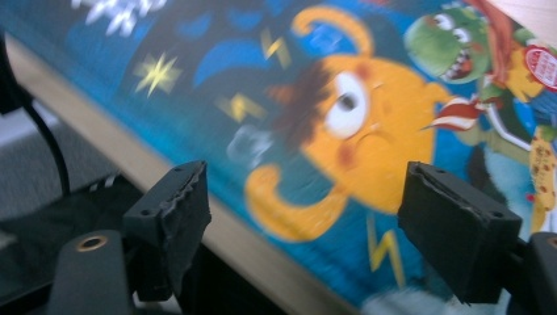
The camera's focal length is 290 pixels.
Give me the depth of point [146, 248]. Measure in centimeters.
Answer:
6.5 centimeters
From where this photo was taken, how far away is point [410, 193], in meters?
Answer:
0.093 meters
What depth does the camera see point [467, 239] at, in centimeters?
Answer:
7.0 centimeters
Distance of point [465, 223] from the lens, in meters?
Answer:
0.070 meters
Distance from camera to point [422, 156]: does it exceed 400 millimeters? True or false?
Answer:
False
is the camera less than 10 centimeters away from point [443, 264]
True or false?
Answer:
True
